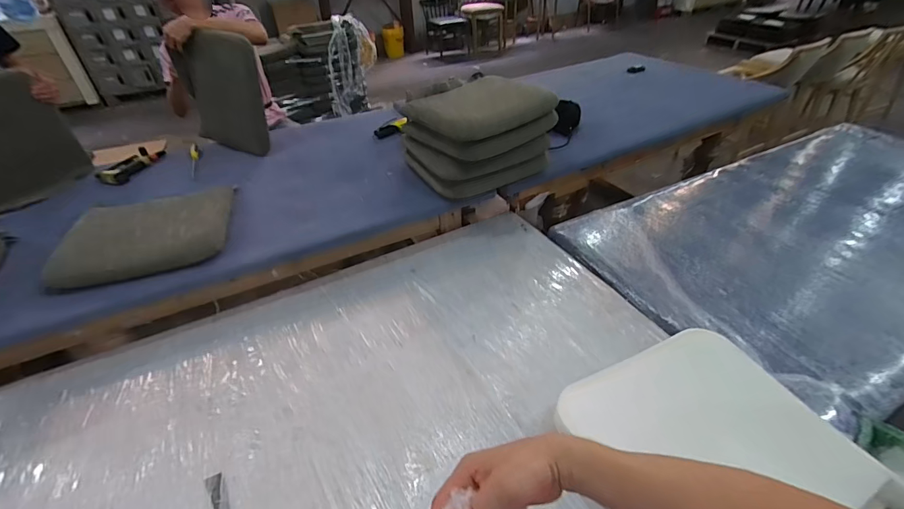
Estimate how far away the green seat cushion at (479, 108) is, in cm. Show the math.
Endpoints: (400, 112), (558, 99)
Actual span ≈ 53.3 cm
Apparent span = √((558 - 400)² + (112 - 99)²) = 159 px
Focal length ≈ 410 px
Distance from the camera = focal length × actual span / apparent span = 410 × 53.3 / 159 = 137.4 cm
